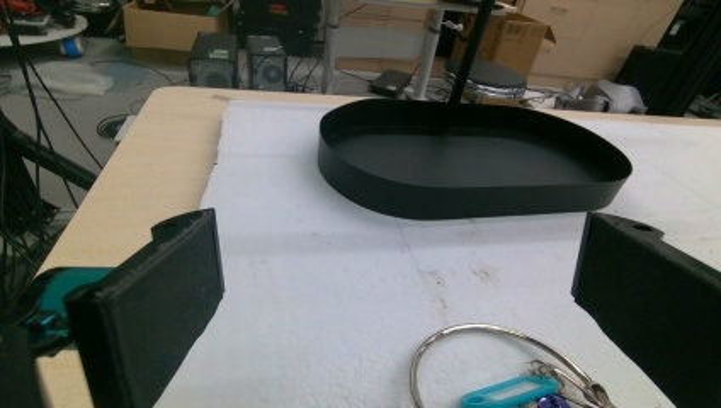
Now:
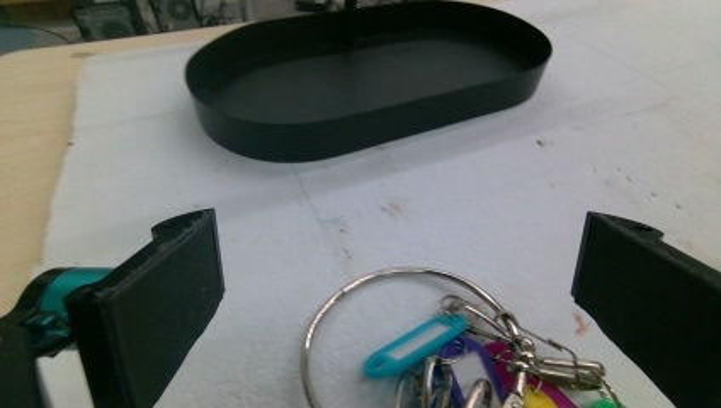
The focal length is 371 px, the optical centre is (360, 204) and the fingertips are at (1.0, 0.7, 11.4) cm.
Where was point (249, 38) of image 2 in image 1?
[366, 109]
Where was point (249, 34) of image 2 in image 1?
[367, 106]
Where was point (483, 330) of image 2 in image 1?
[572, 397]
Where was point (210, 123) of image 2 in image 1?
[328, 170]
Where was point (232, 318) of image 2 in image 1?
[344, 334]
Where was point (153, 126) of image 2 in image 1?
[282, 163]
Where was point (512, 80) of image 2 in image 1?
[591, 188]
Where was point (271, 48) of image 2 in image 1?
[381, 120]
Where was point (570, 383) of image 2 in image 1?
out of view
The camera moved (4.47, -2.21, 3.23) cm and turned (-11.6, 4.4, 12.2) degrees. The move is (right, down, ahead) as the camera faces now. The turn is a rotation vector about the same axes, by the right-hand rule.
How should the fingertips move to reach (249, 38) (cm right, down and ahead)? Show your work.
In image 1: (366, 109)
Lens distortion: small
With the camera's turn undone = (366, 109) rotated by (11.6, -4.4, -12.2) degrees = (307, 27)
Shift in x = 307 - 249 = 58 px
Pixels from centre = 307 - 360 = -53 px
Depth = (focal length × move right - pixels from centre × move ahead) / shift = (371 × 4.47 - (-53) × 3.23) / 58 = (1658.37 - (-171.19)) / 58 = 1829.56 / 58 = 31.5 cm
Right of the camera ≈ -9.6 cm
Down from the camera ≈ -14.3 cm
Offset = (right, down, depth) - fingertips = (-9.6, -14.3, 31.5) - (1.0, 0.7, 11.4) = (-10.6, -15.0, 20.1) cm
Would the fingertips close on that exact spot? no
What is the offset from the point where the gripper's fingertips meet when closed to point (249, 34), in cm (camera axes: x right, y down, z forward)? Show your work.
In image 1: (367, 106)
Lens distortion: small
With the camera's turn undone = (367, 106) rotated by (11.6, -4.4, -12.2) degrees = (307, 24)
Shift in x = 307 - 249 = 58 px
Pixels from centre = 307 - 360 = -53 px
Depth = (focal length × move right - pixels from centre × move ahead) / shift = (371 × 4.47 - (-53) × 3.23) / 58 = (1658.37 - (-171.19)) / 58 = 1829.56 / 58 = 31.5 cm
Right of the camera ≈ -9.6 cm
Down from the camera ≈ -14.6 cm
Offset = (right, down, depth) - fingertips = (-9.6, -14.6, 31.5) - (1.0, 0.7, 11.4) = (-10.6, -15.3, 20.1) cm
Would the fingertips close on that exact spot? no
